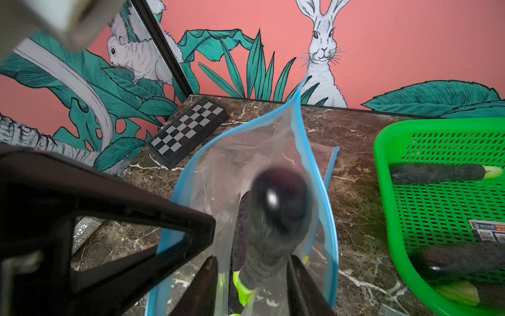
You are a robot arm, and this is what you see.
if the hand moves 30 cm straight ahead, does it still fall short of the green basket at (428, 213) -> Nope.
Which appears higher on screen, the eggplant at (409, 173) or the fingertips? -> The eggplant at (409, 173).
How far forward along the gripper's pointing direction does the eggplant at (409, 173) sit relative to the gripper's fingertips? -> Roughly 20.9 cm.
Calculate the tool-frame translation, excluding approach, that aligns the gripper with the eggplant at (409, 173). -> Right 27.7 cm; down 6.7 cm.
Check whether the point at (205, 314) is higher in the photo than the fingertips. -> Nope.
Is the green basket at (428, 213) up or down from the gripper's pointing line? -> Down.
